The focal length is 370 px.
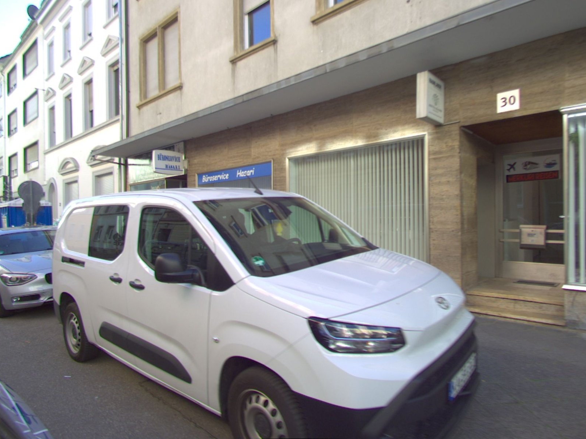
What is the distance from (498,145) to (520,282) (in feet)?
7.69

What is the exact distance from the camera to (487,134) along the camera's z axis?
587cm

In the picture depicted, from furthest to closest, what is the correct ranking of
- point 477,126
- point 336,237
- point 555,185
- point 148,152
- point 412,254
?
point 148,152 > point 555,185 > point 477,126 > point 336,237 > point 412,254

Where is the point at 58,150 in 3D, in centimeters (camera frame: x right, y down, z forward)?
(-1142, -325, 1807)

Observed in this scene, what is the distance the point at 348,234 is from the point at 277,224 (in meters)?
0.65

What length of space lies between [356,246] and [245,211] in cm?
95

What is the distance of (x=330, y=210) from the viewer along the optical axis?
352cm

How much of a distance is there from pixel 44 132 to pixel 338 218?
852 inches

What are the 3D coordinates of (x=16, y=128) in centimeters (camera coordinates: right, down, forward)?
(-1755, -561, 2361)

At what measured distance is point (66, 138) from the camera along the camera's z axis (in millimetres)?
17524

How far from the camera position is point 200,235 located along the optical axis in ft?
12.1

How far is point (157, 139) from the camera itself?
10002 millimetres

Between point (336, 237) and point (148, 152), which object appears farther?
point (148, 152)

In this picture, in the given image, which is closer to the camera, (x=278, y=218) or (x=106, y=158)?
(x=278, y=218)

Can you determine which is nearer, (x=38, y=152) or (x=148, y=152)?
(x=148, y=152)

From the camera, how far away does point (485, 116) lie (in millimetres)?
4838

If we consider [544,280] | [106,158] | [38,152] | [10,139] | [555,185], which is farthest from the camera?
[10,139]

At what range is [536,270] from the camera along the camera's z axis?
19.8 ft

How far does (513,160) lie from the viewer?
6.27 m

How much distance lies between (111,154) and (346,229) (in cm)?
1113

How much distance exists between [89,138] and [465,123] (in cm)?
1491

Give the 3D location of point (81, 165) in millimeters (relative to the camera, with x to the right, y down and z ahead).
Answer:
(-9012, -2226, 15813)

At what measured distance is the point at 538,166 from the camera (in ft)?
19.6
